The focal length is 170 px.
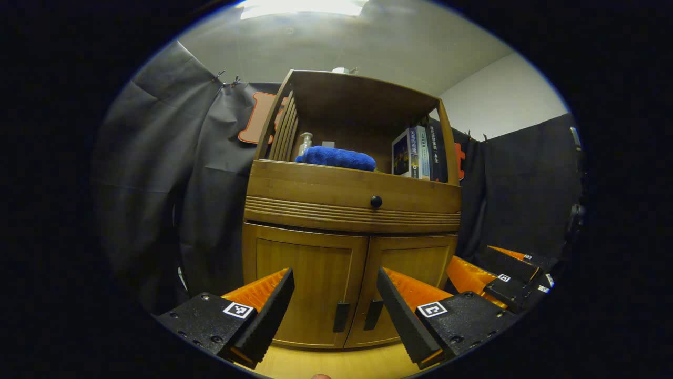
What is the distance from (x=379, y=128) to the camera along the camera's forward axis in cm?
75.0

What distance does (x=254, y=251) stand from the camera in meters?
0.30

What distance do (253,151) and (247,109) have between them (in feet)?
0.94

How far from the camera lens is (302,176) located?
33.3cm

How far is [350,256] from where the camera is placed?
0.33m

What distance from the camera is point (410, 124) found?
664 mm

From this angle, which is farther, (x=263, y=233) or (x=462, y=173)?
(x=462, y=173)

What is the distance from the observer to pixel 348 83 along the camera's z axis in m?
0.49

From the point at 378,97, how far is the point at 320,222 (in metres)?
0.56

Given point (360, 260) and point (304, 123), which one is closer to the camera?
point (360, 260)

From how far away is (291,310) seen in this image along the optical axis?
0.986 ft

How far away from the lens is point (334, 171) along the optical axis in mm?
340

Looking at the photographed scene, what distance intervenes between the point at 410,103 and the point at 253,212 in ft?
2.21

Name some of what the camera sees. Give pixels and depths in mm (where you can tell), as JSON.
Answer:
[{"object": "black knob", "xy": [376, 201], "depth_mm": 324}, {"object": "light wooden floor", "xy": [336, 363]}, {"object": "wooden shoe cabinet", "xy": [352, 189], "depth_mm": 336}, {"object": "blue towel", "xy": [336, 157], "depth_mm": 377}, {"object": "small bottle", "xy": [305, 143], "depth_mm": 595}]

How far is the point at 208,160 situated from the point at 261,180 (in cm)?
45.8

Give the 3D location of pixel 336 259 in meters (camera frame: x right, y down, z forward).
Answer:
(0.001, 0.161, 0.324)

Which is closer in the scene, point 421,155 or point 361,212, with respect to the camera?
point 361,212

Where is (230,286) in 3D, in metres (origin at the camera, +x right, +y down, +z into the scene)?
(-0.504, 0.512, 0.559)
